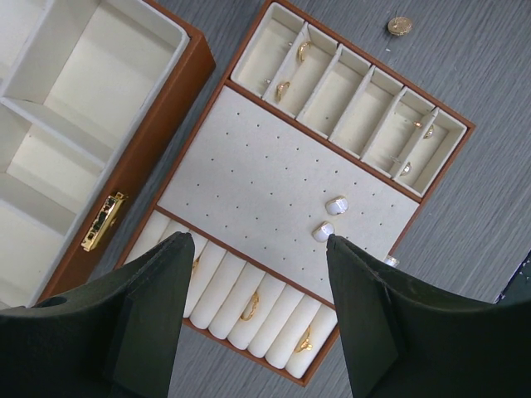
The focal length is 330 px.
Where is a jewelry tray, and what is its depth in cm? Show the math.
Pixel: (264, 157)
Opposite edges: (197, 329), (374, 58)
Size in pixels = sqrt((374 - 197)^2 + (329 - 58)^2) = 324 px
Actual size ≈ 21.0 cm
Distance from the camera = focal length * actual size / size in pixels = 330 * 21.0 / 324 = 21.4 cm
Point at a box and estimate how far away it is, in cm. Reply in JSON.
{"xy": [102, 76], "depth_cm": 21.5}
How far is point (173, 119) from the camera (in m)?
0.203
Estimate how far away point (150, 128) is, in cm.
17.5
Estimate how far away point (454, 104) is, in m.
0.228
